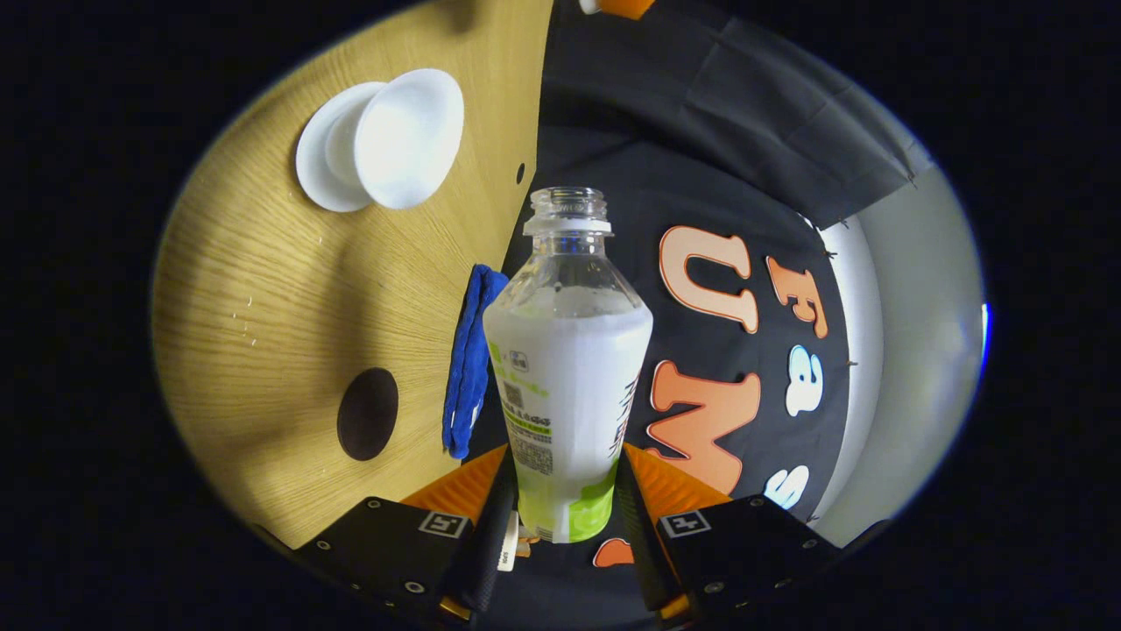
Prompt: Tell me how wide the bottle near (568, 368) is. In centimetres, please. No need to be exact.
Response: About 5 centimetres

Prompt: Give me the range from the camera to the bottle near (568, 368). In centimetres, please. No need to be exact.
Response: About 8 centimetres

